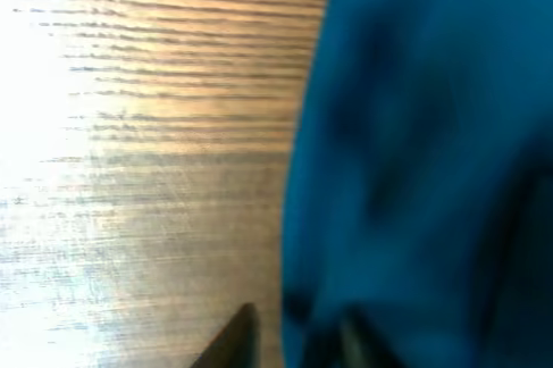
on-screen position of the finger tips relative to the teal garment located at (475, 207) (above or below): below
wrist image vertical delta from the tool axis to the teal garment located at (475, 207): 0.6 in up
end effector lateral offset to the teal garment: 2.2 in to the right
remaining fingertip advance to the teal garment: 1.3 in
